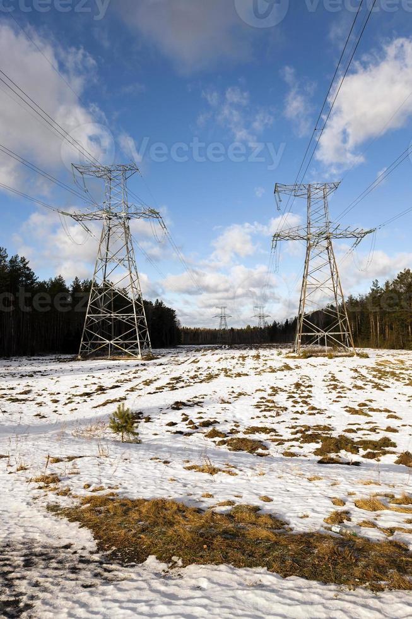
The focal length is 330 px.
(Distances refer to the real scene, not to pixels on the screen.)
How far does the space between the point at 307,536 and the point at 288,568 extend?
2.77 feet

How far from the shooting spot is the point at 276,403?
14781 mm

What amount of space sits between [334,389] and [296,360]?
15007mm

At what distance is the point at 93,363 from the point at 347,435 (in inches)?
1145

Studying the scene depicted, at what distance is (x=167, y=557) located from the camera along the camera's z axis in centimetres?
412

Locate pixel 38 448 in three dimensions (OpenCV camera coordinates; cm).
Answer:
(-462, 384, 920)

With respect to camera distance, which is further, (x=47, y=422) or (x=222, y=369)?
(x=222, y=369)

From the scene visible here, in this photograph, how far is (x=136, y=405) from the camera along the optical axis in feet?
48.7

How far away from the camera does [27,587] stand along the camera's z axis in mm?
3535

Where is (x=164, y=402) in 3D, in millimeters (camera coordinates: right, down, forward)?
(-1897, 4305, 15406)

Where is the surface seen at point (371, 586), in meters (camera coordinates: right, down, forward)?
(1.68, 2.82, 3.39)

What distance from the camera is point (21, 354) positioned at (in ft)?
186

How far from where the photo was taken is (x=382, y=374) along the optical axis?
71.5 ft

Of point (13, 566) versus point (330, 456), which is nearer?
point (13, 566)

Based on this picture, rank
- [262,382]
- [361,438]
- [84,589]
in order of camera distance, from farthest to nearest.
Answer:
[262,382], [361,438], [84,589]

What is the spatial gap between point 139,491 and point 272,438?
4.99 m

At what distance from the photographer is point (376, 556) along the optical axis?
3920mm

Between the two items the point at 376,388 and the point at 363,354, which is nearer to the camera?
the point at 376,388

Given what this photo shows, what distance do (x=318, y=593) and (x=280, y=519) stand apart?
72.2 inches

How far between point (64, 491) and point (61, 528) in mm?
1510

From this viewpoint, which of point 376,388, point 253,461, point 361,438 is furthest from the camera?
point 376,388

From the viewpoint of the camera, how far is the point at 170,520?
508cm

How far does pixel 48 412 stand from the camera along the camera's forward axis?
14227 mm
